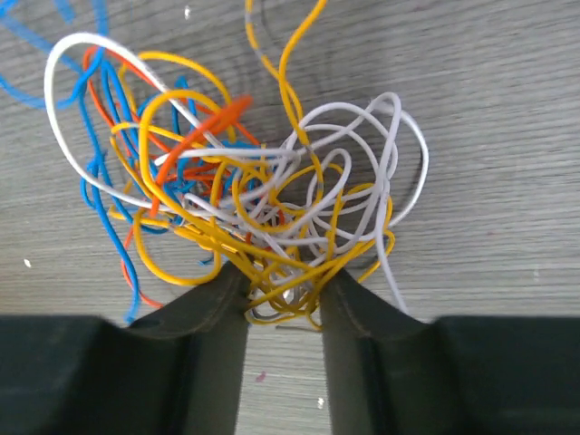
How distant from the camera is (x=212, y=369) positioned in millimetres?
78

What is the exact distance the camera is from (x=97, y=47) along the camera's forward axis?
13.6 centimetres

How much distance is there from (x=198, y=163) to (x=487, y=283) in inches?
4.77

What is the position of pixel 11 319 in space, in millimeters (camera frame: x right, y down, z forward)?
(-28, 10, 35)

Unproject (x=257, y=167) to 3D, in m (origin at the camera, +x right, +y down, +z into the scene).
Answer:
(-0.011, -0.017, 0.121)

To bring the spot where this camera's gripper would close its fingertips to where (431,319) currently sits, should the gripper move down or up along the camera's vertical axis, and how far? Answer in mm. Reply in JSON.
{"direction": "down", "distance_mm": 26}

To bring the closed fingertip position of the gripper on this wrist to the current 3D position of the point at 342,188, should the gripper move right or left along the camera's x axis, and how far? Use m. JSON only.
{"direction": "right", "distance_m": 0.021}

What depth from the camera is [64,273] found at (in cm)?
20.1

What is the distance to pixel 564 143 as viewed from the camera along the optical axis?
0.373 feet

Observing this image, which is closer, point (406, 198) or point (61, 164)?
point (406, 198)

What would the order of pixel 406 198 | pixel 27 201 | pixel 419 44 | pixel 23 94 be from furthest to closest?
1. pixel 27 201
2. pixel 23 94
3. pixel 406 198
4. pixel 419 44

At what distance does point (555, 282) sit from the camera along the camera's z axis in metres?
0.133

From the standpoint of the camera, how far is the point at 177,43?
0.131 m

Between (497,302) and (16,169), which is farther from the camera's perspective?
(16,169)

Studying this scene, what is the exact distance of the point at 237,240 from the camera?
0.118 m

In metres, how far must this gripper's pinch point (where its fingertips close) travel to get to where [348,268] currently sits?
0.028

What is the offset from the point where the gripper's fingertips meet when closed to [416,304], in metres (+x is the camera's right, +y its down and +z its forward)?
(0.057, 0.019, 0.003)

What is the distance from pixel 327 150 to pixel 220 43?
0.055m

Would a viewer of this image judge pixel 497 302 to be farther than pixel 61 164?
No

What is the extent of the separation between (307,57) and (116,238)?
0.392 ft

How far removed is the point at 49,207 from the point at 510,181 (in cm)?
21.1

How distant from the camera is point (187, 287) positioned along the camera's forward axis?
18.1 cm

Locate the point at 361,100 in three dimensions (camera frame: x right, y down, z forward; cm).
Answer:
(2.4, -4.1, 12.4)

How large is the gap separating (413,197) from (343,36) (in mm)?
61

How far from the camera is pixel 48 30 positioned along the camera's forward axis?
0.142m

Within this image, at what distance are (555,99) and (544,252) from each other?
5.5cm

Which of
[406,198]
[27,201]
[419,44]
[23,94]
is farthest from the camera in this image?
[27,201]
